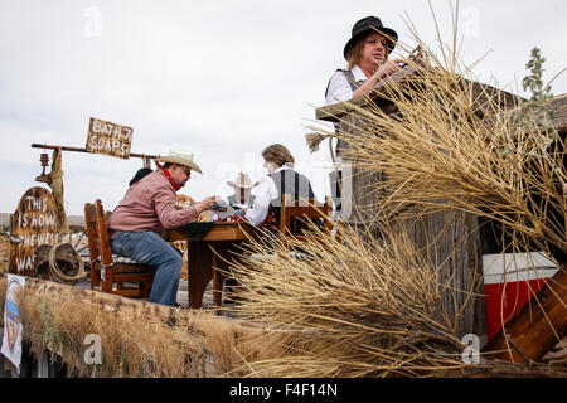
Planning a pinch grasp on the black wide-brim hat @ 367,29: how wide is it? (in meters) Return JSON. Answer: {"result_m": 0.27}
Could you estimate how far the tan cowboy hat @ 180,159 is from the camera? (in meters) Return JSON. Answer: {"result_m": 4.35}
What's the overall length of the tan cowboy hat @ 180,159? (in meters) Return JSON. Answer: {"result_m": 0.35}
